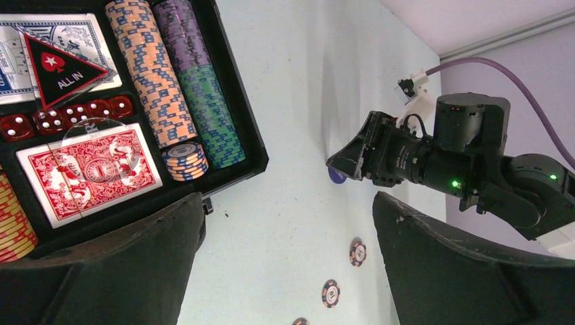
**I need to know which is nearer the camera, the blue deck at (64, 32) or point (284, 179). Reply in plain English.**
The closer one is the blue deck at (64, 32).

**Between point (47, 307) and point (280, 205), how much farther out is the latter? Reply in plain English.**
Around 35.5 cm, I think.

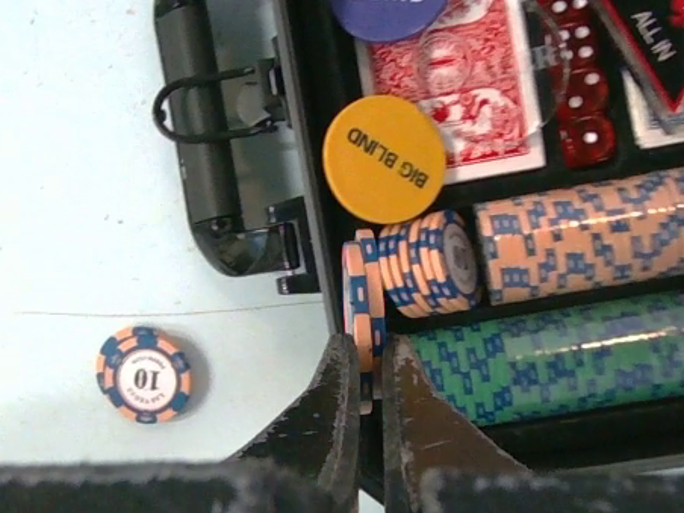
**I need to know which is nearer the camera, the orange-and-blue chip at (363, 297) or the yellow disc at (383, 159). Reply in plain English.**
The closer one is the orange-and-blue chip.

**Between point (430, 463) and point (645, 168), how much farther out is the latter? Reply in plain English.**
Around 16.7 cm, I think.

